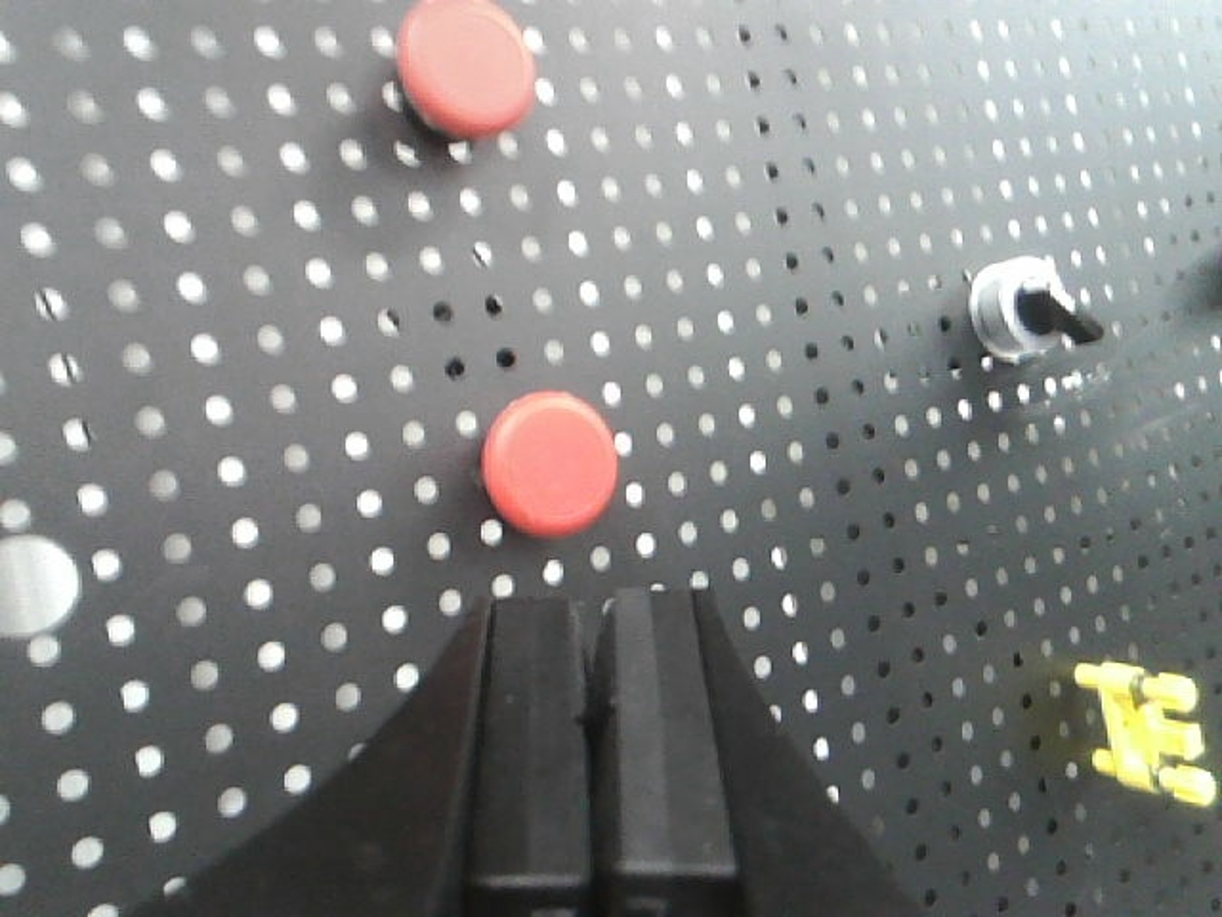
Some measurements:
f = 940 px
- Would pushing the red button at x=468, y=63 toward the toggle switch send it rightward in this image?
- Yes.
- Suppose the camera were aimed squarely at the toggle switch. Which way, right or left, should it pan to center the brighter button at x=550, y=465?
- Left.
